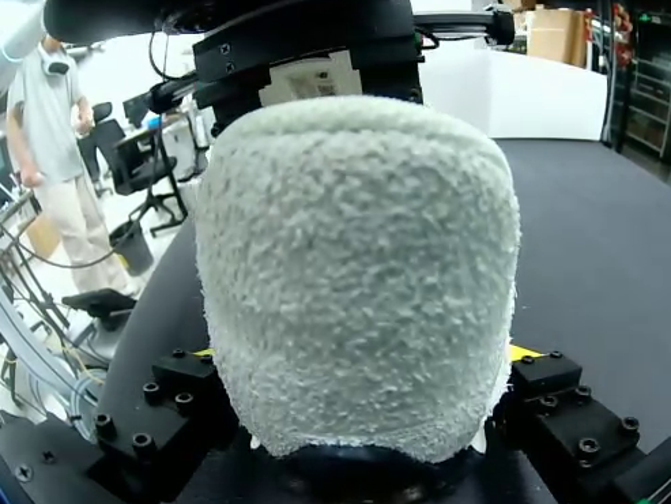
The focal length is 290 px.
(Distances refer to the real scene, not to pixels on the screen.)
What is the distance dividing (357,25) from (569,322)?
0.172 metres

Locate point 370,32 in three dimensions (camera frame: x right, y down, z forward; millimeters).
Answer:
(9, -67, 69)

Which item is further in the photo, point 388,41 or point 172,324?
point 172,324

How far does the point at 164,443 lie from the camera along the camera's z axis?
44 millimetres

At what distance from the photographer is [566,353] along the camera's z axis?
0.339ft

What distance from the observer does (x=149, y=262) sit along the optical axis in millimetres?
1543

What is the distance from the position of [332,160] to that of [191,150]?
258.3 centimetres

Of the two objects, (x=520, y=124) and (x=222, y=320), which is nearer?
(x=222, y=320)

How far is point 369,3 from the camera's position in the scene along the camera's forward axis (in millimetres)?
62

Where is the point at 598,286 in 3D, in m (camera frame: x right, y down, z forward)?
(0.168, 0.026, 0.128)

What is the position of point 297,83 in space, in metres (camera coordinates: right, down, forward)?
(-0.015, -0.059, 0.090)

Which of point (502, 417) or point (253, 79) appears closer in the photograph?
point (502, 417)

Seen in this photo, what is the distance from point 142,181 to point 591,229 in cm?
212.0

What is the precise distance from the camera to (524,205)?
21.6 cm

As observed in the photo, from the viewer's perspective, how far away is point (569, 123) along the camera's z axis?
349 millimetres

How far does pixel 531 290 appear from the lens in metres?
0.141

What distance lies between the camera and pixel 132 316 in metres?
0.171

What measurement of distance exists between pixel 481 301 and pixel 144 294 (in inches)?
8.95

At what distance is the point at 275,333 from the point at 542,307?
15.0 cm

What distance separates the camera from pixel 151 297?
18.5 cm

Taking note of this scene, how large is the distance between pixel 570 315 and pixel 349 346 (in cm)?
14.9

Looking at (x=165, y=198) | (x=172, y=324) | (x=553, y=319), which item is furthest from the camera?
(x=165, y=198)

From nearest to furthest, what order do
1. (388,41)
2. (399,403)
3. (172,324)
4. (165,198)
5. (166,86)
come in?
(399,403) < (388,41) < (166,86) < (172,324) < (165,198)
